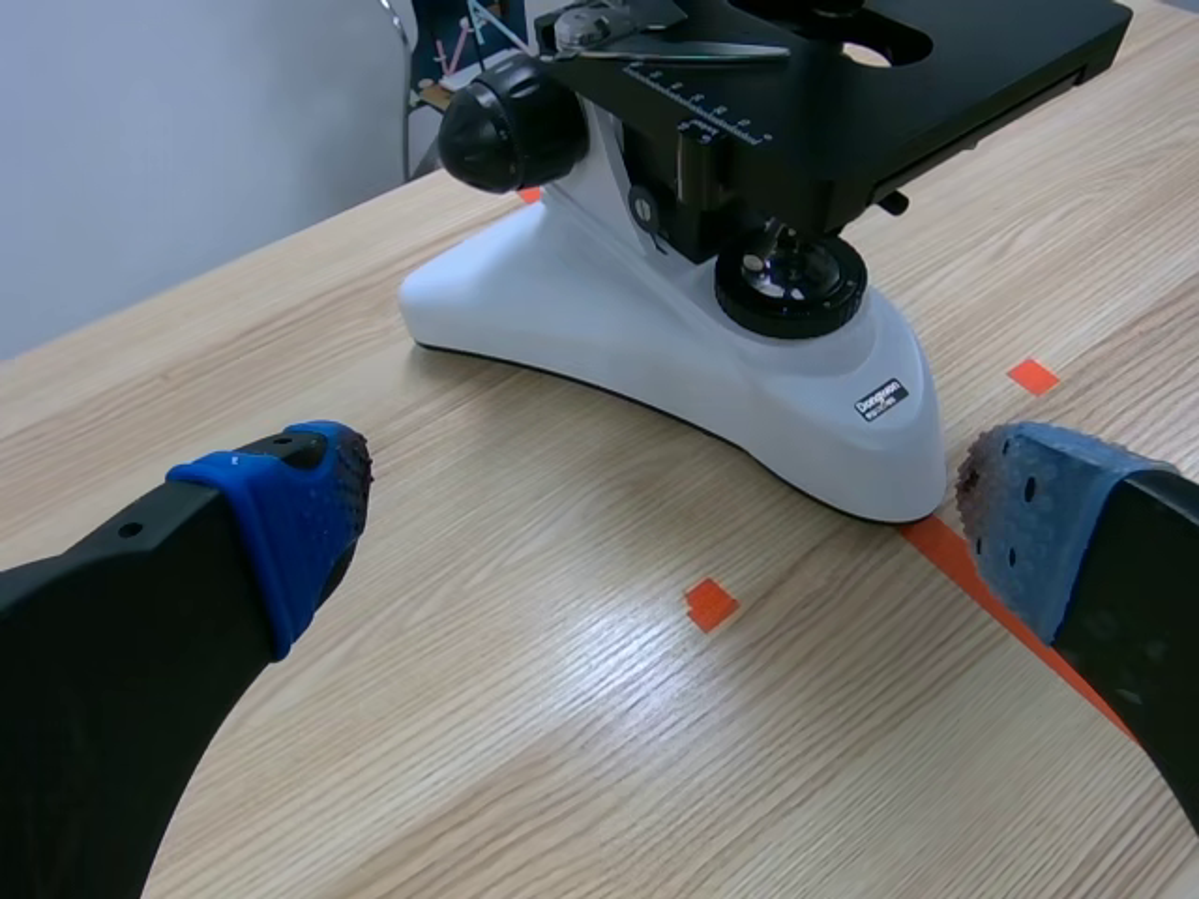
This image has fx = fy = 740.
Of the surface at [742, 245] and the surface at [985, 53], the surface at [985, 53] is higher.
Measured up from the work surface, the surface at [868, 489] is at 30 millimetres.
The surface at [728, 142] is 182 millimetres above the work surface.
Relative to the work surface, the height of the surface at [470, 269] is 56 millimetres.
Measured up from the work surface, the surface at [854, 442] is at 51 millimetres.
